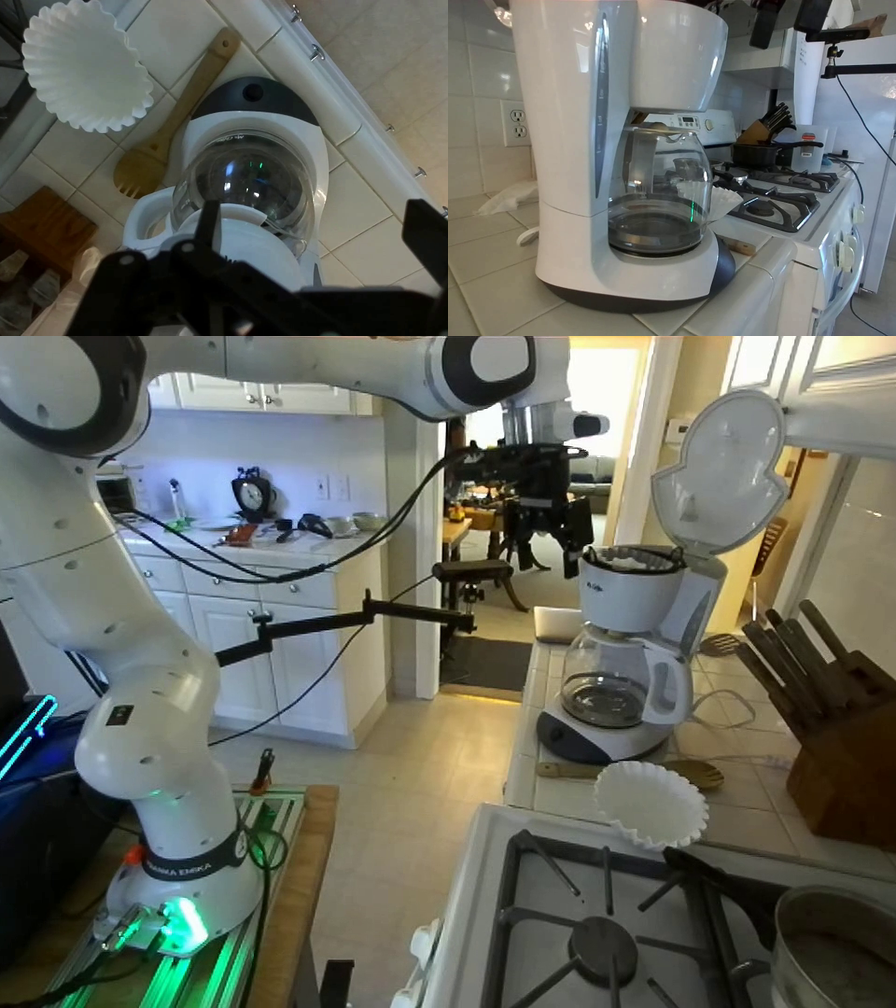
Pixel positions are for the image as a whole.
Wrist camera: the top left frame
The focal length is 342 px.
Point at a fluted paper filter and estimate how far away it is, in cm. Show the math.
Position in the image: (87, 69)
Opposite edges: (37, 94), (128, 42)
Size in the image = sqrt((128 - 37)^2 + (94 - 42)^2) = 105 px
Actual size ≈ 11.1 cm
Distance from the camera = focal length * actual size / size in the image = 342 * 11.1 / 105 = 36.2 cm
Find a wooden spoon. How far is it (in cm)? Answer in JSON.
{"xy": [176, 116], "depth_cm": 44.6}
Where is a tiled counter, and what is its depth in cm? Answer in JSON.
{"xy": [360, 205], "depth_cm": 48.7}
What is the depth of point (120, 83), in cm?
39.6
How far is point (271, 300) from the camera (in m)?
0.084
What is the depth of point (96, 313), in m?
0.086
